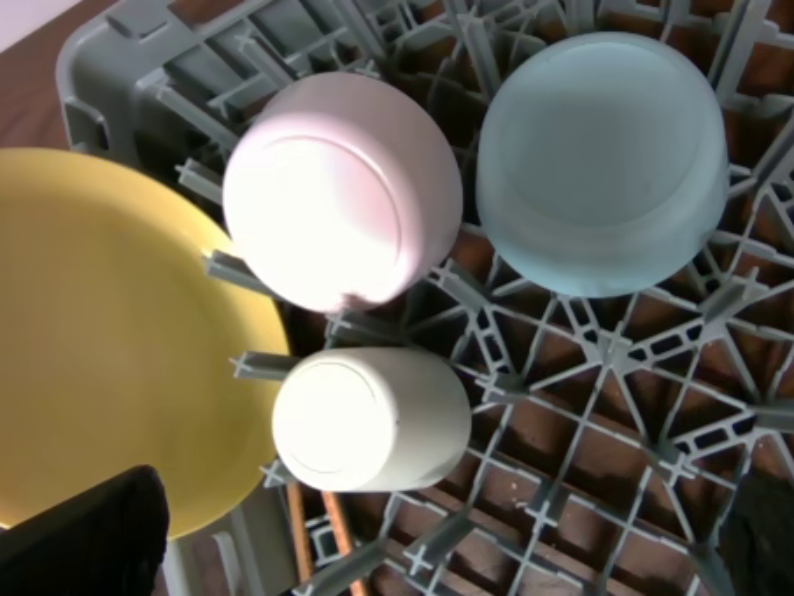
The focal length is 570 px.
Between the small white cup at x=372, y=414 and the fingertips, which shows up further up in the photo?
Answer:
The small white cup at x=372, y=414 is further up in the photo.
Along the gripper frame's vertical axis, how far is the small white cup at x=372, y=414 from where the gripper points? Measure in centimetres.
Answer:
It's 5.9 cm down in the gripper's frame.
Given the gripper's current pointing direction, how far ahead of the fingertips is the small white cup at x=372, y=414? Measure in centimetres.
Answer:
11.7 cm more.
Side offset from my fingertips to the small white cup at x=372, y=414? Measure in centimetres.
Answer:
From here, 2.7 cm left.
